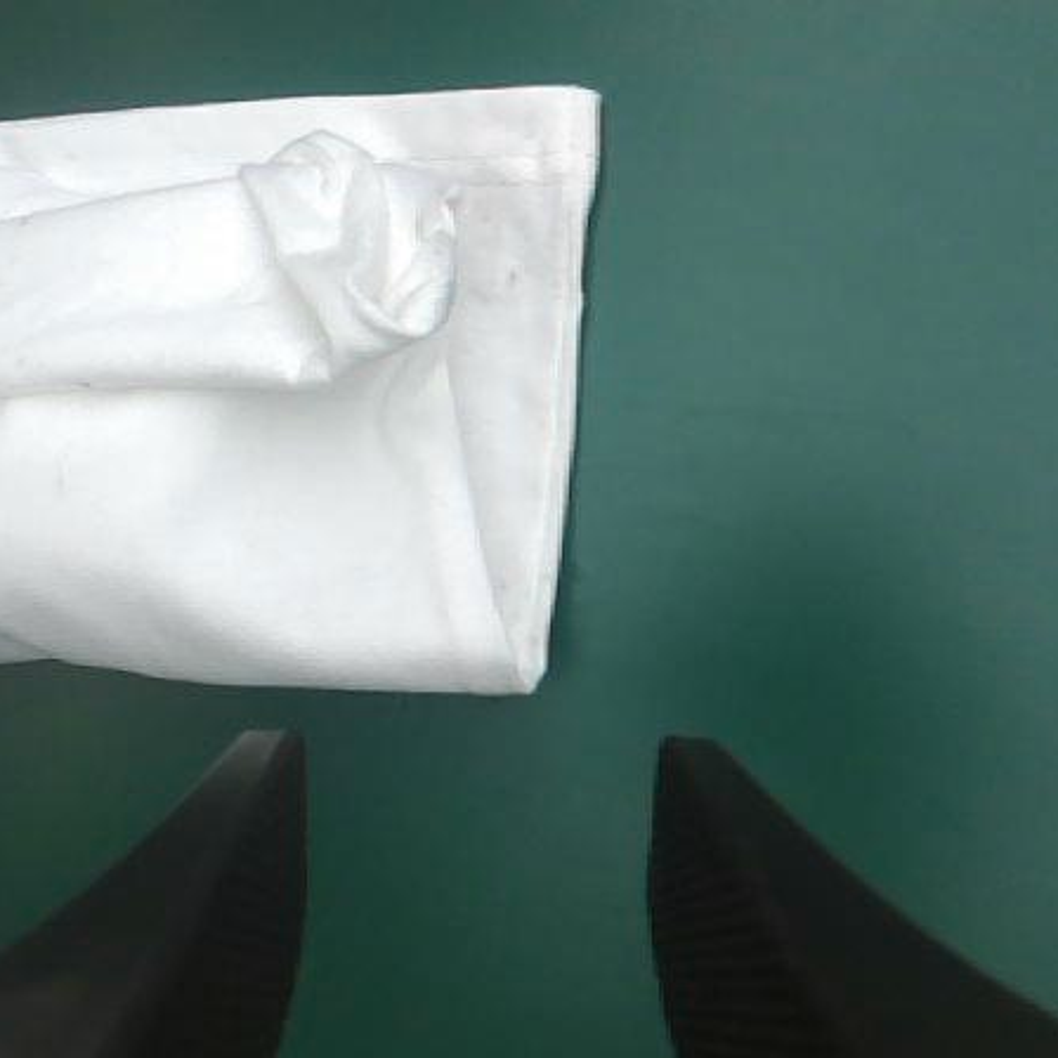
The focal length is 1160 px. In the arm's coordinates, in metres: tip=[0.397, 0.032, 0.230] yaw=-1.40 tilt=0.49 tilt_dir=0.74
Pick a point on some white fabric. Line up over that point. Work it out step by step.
White fabric: pixel (187, 390)
Where the gripper would land: (649, 688)
Gap right in the image ≈ -0.100 m
Gap up in the image ≈ 0.064 m
Image right, in the arm's axes = (cos(yaw), sin(yaw)) = (cos(-1.40), sin(-1.40)) = (0.170, -0.985)
Image up, in the arm's axes = (-sin(yaw), cos(yaw)) = (0.985, 0.170)
Move = gap right × image right + gap up × image up = -0.100 × (0.170, -0.985) + 0.064 × (0.985, 0.170) = (0.046, 0.109) m
Target = tip + move = (0.397, 0.032) + (0.046, 0.109) = (0.443, 0.141) m
Length of the move = √(0.046² + 0.109²) = 0.118 m
Lined up before the move (within 0.02 m)? 0.118 ≥ 0.02, so no
